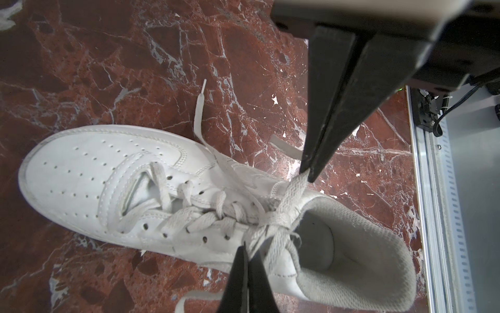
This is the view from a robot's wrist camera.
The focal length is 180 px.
To aim the arm at the shoe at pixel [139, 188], jog it 3 inches left and 1 inch up.
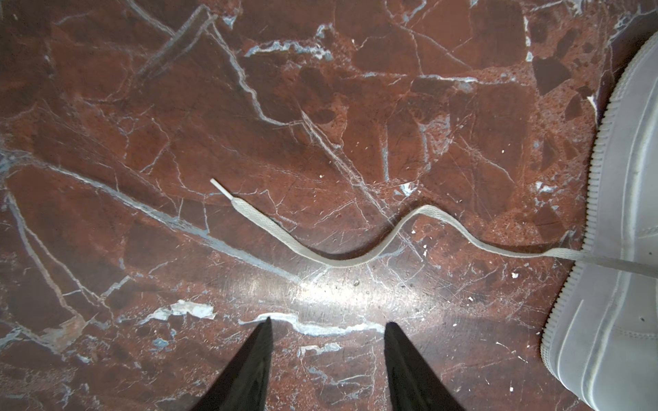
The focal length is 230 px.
To aim the arm at the shoe, jog it 8 inches right and 3 inches down.
